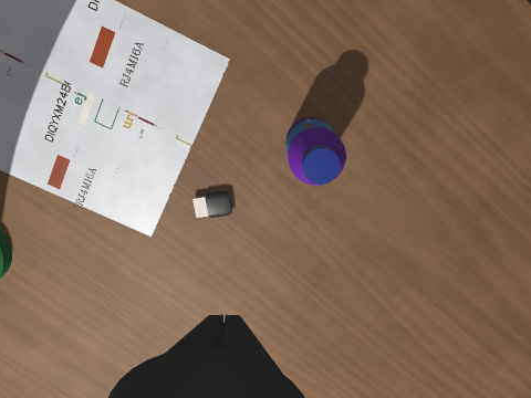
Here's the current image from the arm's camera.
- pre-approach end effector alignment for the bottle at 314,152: right by 55 mm; up by 28 mm
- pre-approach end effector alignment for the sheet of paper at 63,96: left by 187 mm; up by 56 mm
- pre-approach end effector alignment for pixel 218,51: left by 30 mm; up by 99 mm
